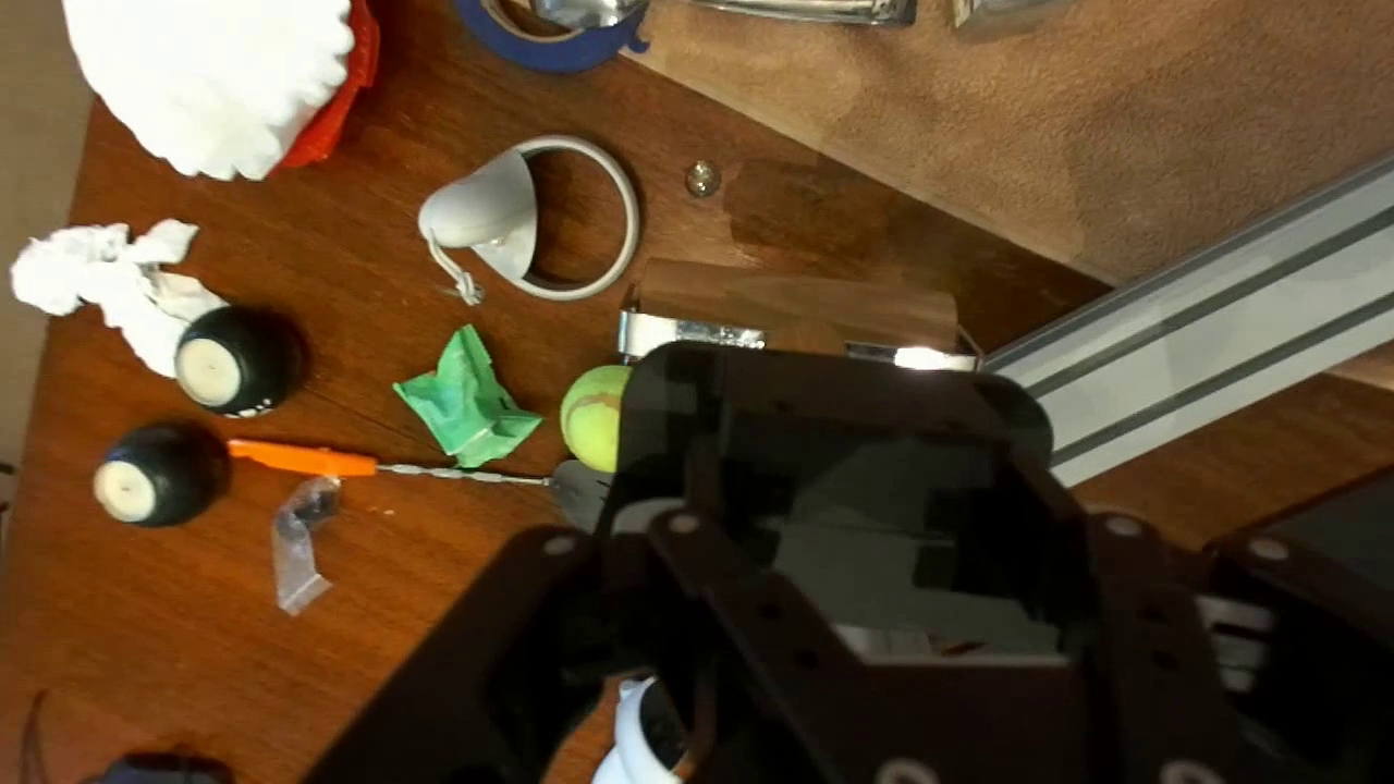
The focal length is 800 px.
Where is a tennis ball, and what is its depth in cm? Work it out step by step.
Location: (596, 417)
Endpoints: (584, 463), (599, 366)
Size in the image = √((599 - 584)² + (463 - 366)²) = 98 px
True size ≈ 5.6 cm
Depth = focal length · true size / size in the image = 800 · 5.6 / 98 = 45.7 cm
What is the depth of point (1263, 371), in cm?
41.8
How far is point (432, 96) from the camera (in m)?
0.470
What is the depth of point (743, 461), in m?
0.150
